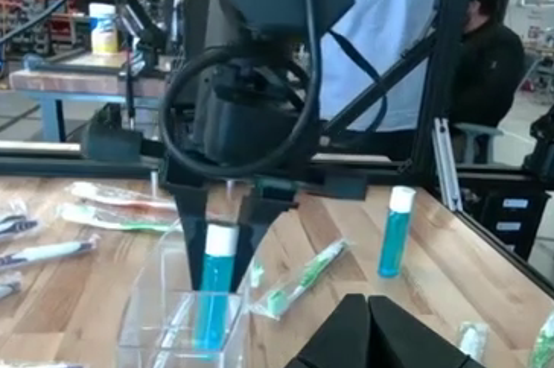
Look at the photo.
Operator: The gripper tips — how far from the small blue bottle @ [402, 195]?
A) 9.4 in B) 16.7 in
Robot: B
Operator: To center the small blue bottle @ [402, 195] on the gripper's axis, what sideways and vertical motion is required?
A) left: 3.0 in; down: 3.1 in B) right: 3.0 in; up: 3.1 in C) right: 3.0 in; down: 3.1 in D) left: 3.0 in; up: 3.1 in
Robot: C
